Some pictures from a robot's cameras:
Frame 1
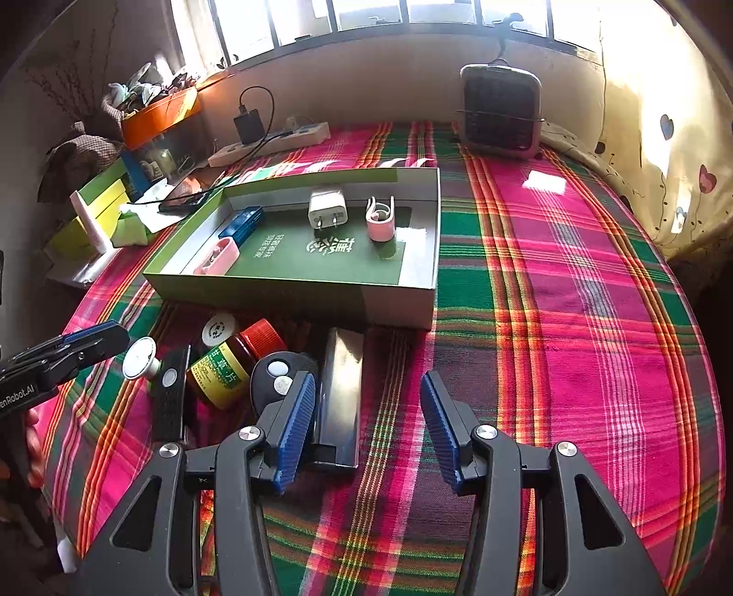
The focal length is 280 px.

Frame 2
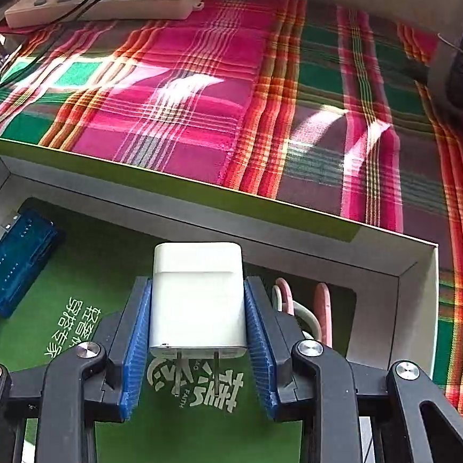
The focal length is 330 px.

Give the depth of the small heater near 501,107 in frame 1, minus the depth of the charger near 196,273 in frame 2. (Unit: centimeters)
14.7 cm.
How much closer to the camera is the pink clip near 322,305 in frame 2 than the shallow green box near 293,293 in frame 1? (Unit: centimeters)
4.2 cm.
